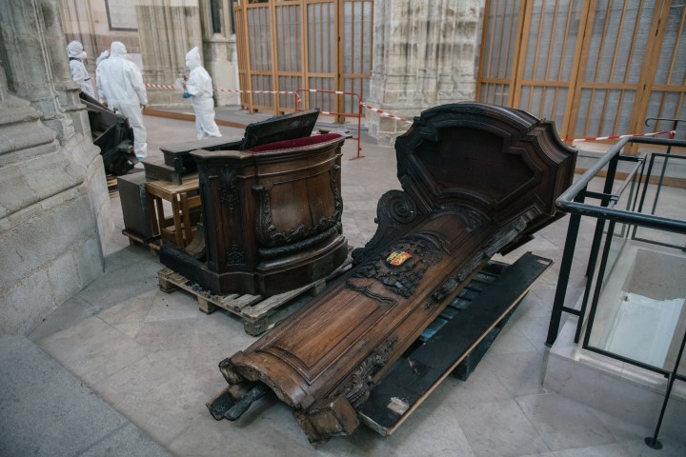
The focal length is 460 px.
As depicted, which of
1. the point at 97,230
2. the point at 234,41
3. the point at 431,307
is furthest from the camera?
the point at 234,41

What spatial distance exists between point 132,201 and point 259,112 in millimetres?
8446

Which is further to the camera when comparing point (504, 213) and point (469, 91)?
point (469, 91)

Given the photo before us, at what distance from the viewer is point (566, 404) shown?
2.34m

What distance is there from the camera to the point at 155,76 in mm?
13055

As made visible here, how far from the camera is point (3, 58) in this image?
3.29 m

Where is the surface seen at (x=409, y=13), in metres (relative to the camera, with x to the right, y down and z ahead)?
(1.07, -3.47, 7.46)

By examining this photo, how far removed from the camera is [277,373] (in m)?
2.00

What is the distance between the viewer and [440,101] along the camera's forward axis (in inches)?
315

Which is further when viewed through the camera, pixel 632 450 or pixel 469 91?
pixel 469 91

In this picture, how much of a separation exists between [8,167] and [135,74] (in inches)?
190

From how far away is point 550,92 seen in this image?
24.2 feet

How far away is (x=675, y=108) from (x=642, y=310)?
4.72m

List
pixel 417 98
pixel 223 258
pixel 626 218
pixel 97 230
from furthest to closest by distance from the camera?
1. pixel 417 98
2. pixel 97 230
3. pixel 223 258
4. pixel 626 218

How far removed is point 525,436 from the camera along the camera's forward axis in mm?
2139

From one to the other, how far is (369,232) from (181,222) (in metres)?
1.77

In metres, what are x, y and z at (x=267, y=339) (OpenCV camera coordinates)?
(-0.37, 0.54, 2.24)

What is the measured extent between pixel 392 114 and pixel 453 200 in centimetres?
519

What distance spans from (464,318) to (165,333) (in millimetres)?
1857

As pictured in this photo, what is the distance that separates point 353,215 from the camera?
16.4 ft

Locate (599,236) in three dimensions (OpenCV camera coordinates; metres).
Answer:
(1.27, 0.04, 2.28)

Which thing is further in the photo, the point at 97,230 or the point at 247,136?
the point at 97,230

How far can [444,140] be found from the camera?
3006 mm
